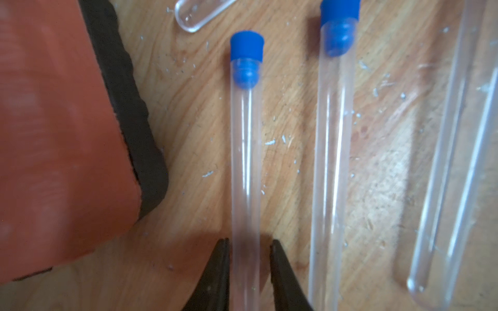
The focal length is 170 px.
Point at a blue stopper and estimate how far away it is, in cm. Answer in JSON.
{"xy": [246, 41], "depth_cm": 7.9}
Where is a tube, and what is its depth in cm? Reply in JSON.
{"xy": [194, 12], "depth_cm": 9.6}
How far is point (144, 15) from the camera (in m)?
0.102
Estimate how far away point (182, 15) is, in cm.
9.7
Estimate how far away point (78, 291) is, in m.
0.122
